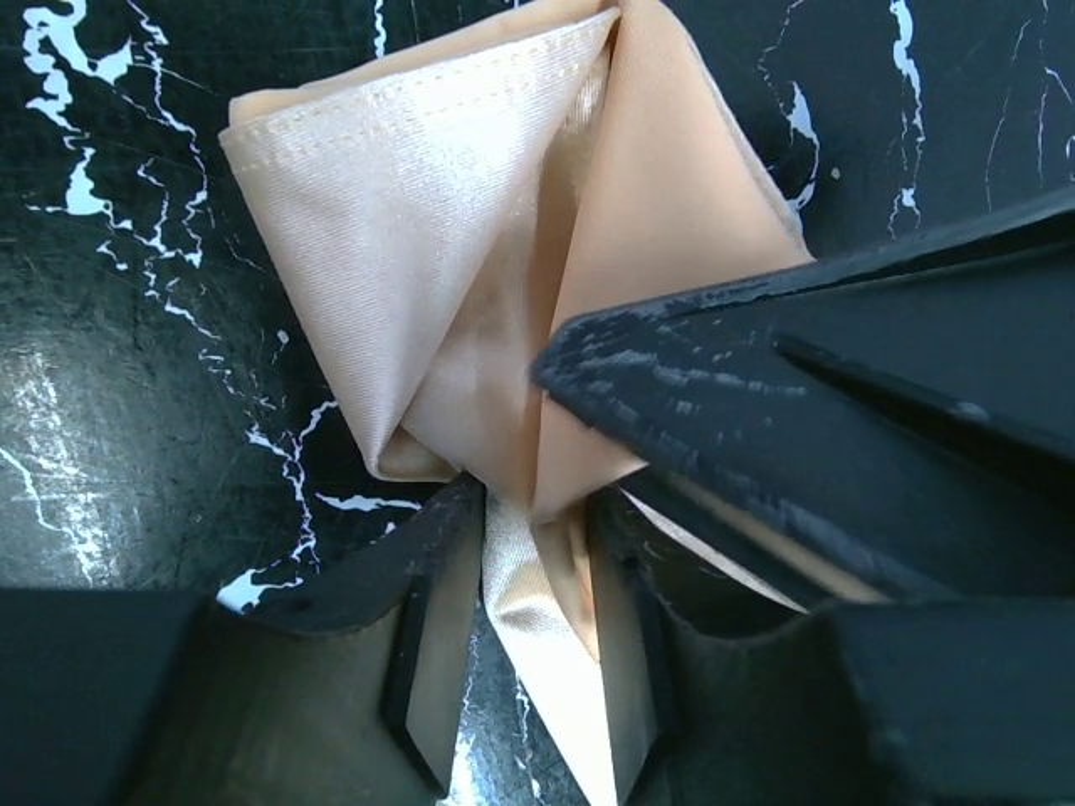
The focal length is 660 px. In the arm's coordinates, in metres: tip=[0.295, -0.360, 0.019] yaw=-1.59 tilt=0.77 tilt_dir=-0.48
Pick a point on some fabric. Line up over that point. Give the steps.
Fabric: pixel (531, 168)
Going straight down, the gripper lands at: (531, 494)
Gap right in the picture ~ -0.006 m
Gap up in the picture ~ 0.068 m
Picture right, in the arm's axes = (cos(yaw), sin(yaw)) = (cos(-1.59), sin(-1.59)) = (-0.019, -1.000)
Picture up, in the arm's axes = (-sin(yaw), cos(yaw)) = (1.000, -0.019)
Move = gap right * picture right + gap up * picture up = -0.006 * (-0.019, -1.000) + 0.068 * (1.000, -0.019) = (0.068, 0.005) m
Goal = tip + move = (0.295, -0.360) + (0.068, 0.005) = (0.363, -0.355) m
Distance to move = sqrt(0.068**2 + 0.005**2) = 0.068 m
Already lined up (within 0.02 m)? 0.068 >= 0.02, so no
